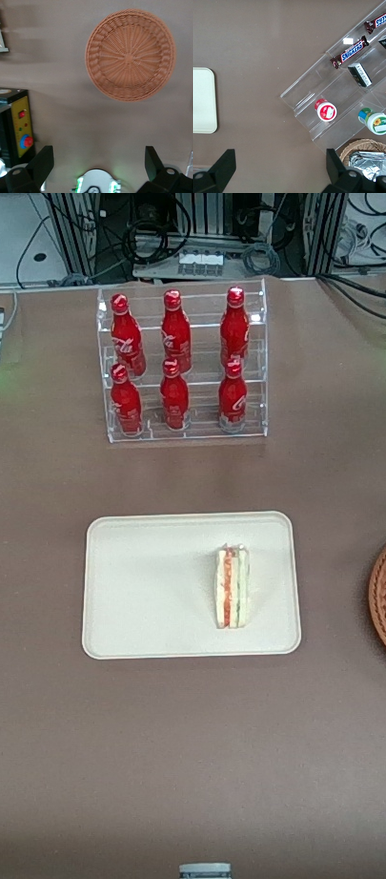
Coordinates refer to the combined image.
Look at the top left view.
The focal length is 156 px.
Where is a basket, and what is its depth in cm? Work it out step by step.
Location: (130, 54)
Edge pixels: (130, 9), (130, 101)
Apparent size = 101 - 9 = 92 px
Actual size ≈ 29.1 cm
Depth = focal length * actual size / apparent size = 156 * 29.1 / 92 = 49.3 cm
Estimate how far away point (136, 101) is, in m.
0.611
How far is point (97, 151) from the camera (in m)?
0.702
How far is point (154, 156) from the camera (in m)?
0.125
